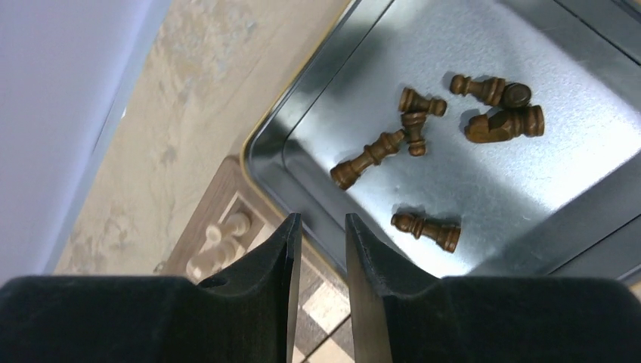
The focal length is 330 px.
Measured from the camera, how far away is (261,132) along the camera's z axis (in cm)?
20.3

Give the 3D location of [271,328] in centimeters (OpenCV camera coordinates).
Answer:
(-1.2, 3.1, 7.2)

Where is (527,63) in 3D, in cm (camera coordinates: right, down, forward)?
(11.1, -6.8, 17.9)

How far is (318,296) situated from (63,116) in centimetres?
29.7

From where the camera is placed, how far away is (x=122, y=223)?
13.67 inches

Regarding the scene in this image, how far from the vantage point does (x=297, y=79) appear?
188 mm

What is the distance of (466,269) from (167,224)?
0.269 m

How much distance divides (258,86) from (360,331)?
8.26 inches

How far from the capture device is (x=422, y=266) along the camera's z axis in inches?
8.75

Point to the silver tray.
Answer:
(484, 182)

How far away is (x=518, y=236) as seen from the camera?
0.644ft

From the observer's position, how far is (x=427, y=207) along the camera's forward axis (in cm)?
21.5

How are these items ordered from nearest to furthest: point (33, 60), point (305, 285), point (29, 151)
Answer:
point (305, 285) → point (33, 60) → point (29, 151)

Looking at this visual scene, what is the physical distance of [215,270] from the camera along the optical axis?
24.1 cm

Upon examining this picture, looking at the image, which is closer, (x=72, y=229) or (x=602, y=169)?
(x=602, y=169)

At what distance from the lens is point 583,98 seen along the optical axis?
0.562 feet

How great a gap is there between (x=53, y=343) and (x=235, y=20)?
26.6 centimetres

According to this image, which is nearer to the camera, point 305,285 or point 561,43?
point 561,43
